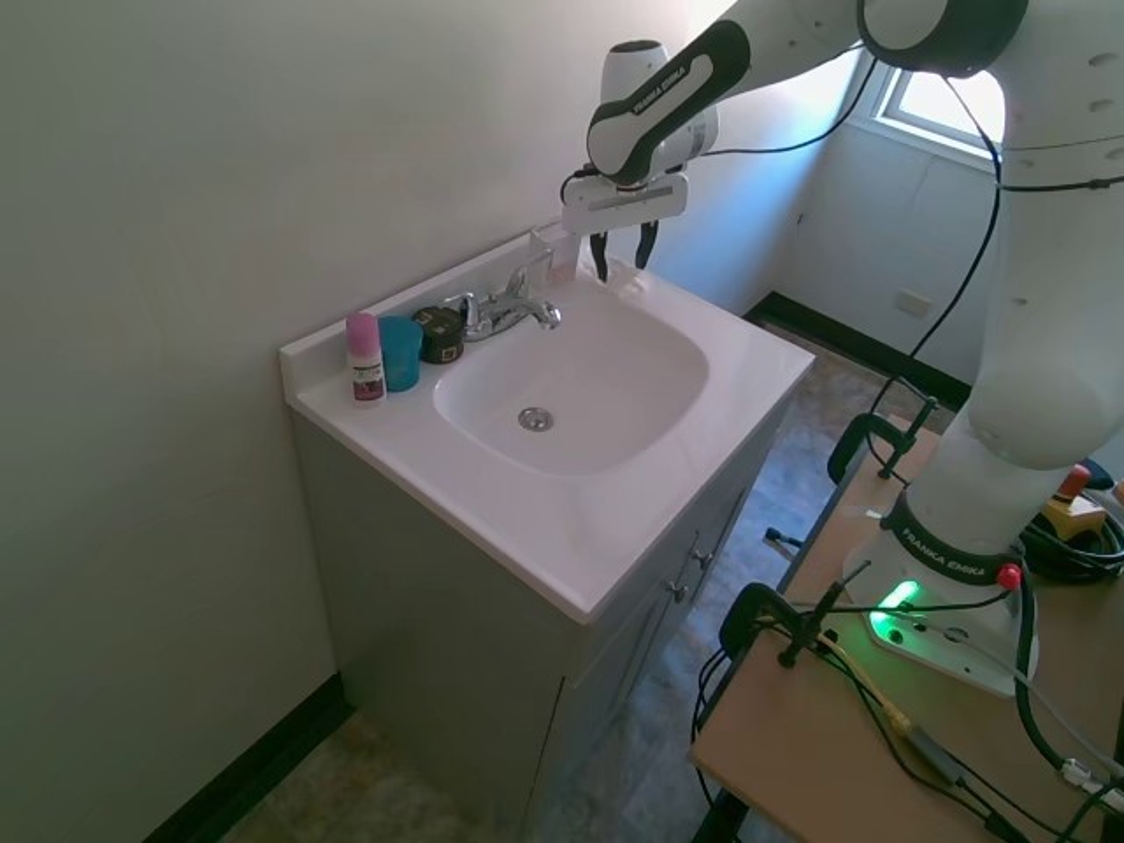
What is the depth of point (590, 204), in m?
1.015
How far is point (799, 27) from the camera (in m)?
0.656
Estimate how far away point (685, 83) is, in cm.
73.4
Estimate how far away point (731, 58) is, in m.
0.690
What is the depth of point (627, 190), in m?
1.006
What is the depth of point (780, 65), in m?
0.692
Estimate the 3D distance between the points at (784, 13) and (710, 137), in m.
0.232
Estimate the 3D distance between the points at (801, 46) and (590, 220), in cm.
41.1
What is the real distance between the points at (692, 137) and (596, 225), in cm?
21.6
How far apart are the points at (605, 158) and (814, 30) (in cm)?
27.1
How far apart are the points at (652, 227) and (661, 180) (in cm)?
8.8
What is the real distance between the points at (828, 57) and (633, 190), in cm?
36.1
